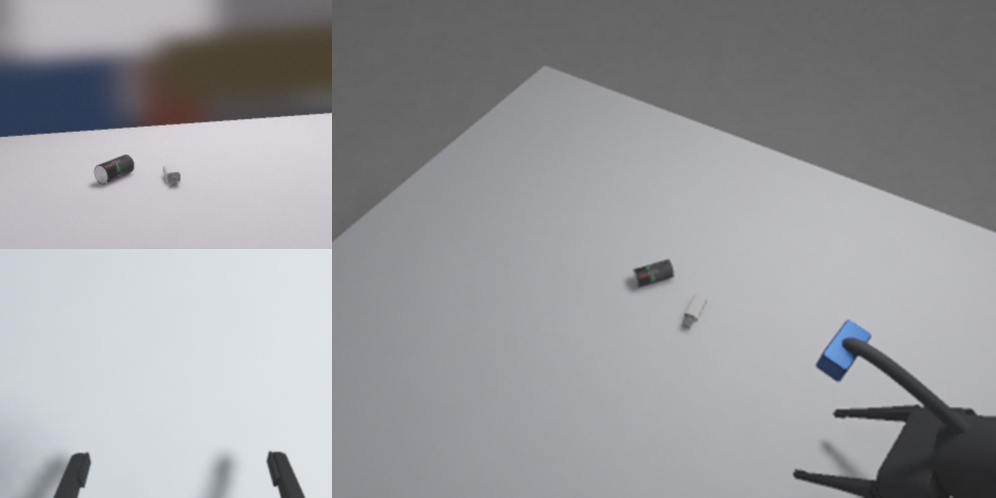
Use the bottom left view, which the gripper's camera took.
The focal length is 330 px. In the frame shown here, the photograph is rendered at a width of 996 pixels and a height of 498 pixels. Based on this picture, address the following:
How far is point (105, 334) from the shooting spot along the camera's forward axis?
205mm

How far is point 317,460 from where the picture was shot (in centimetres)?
18.1

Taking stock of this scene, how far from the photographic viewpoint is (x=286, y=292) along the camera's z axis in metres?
0.201

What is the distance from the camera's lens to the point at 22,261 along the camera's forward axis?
0.719ft

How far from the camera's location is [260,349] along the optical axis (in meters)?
0.195

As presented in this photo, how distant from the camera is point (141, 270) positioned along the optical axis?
21.1 centimetres

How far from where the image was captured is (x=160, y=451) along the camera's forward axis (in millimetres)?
189

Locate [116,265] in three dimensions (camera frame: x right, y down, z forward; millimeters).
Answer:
(-30, -67, 213)

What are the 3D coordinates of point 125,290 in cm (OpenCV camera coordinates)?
(-2.4, -5.1, 21.0)

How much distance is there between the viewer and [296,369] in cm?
19.1

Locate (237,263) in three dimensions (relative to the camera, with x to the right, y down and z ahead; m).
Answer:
(0.044, -0.067, 0.207)

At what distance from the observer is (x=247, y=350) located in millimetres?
196
